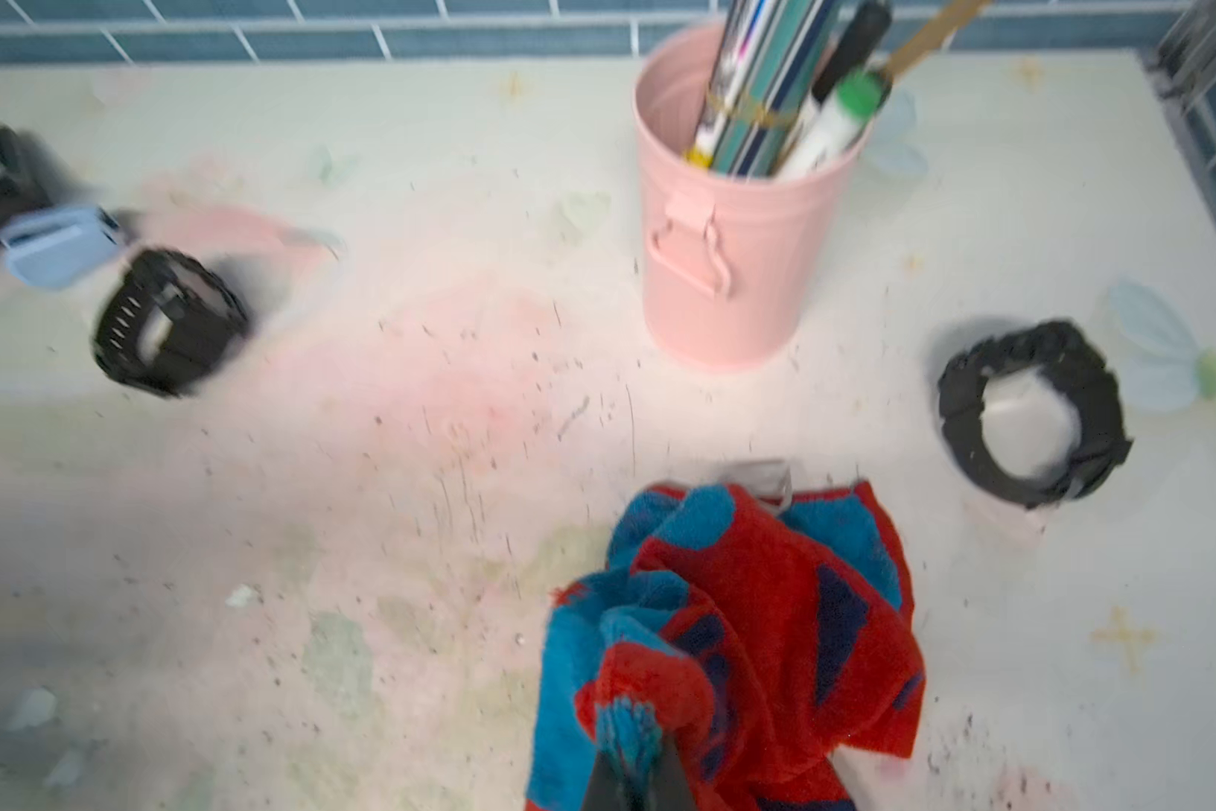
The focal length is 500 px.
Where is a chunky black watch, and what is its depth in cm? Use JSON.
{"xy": [1047, 348], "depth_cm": 24.1}
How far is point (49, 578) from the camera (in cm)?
27.1
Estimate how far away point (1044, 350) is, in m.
0.241
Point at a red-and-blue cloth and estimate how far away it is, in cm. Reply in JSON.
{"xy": [745, 593], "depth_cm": 19.2}
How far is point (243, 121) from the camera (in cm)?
41.9
